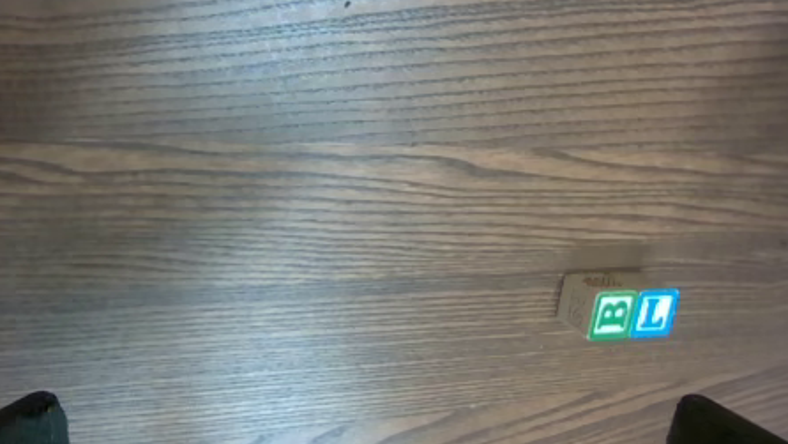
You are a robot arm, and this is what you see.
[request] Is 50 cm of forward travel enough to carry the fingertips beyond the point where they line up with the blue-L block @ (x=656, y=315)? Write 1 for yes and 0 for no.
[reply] 1
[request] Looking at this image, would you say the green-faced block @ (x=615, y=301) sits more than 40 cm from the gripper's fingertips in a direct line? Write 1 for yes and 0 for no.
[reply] 0
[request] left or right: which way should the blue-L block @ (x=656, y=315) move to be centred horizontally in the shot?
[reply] left
